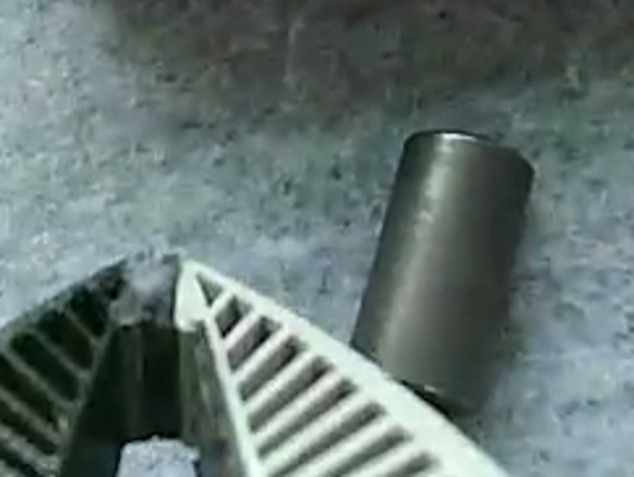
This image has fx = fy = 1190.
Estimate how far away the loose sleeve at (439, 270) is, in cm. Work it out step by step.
True span ≈ 1.7 cm
Opposite edges: (377, 253), (511, 290)
Span in pixels = sqrt((511 - 377)^2 + (290 - 253)^2) = 139 px
Depth = focal length * true span / span in pixels = 1190 * 1.7 / 139 = 14.6 cm
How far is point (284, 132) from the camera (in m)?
0.164
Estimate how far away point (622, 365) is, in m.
0.147
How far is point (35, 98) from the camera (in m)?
0.172
